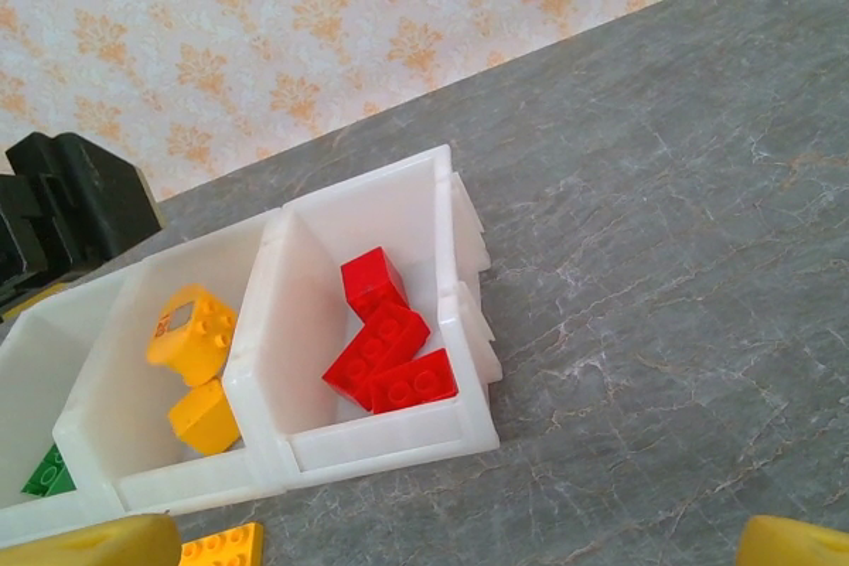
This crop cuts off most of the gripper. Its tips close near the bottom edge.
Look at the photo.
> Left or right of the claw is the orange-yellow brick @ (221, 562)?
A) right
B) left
B) left
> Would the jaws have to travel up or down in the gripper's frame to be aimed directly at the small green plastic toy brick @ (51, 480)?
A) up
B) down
B) down
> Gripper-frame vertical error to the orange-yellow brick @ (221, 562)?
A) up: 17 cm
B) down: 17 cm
B) down: 17 cm
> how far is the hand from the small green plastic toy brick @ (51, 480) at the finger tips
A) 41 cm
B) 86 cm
A) 41 cm
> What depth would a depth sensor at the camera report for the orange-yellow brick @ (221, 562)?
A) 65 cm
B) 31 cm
B) 31 cm
